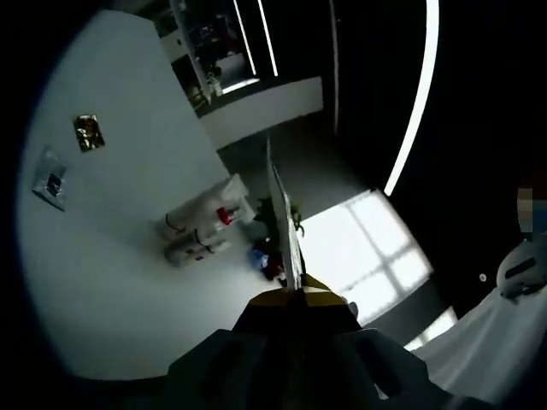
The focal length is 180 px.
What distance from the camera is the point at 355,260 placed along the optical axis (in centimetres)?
228.5

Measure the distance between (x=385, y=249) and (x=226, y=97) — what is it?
10.997ft

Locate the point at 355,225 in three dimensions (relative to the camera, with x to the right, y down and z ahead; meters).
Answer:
(0.945, 0.214, 2.536)

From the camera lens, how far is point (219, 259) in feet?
1.628

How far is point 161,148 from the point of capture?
1.228 ft

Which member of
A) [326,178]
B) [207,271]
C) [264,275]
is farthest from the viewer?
[326,178]

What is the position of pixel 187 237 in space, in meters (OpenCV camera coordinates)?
(-0.171, 0.044, 0.260)

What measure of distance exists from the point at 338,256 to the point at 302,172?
5.010 ft

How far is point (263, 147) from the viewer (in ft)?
11.041

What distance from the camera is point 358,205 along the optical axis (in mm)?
2678

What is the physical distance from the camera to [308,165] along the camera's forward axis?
3111 millimetres

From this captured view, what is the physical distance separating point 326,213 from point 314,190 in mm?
442

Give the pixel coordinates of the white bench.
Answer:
[128, 282]

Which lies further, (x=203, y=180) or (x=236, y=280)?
(x=203, y=180)

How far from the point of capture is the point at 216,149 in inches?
108.81

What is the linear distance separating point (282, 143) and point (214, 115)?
58.35 inches

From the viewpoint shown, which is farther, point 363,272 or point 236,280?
point 363,272

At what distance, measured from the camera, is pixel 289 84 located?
2301 millimetres
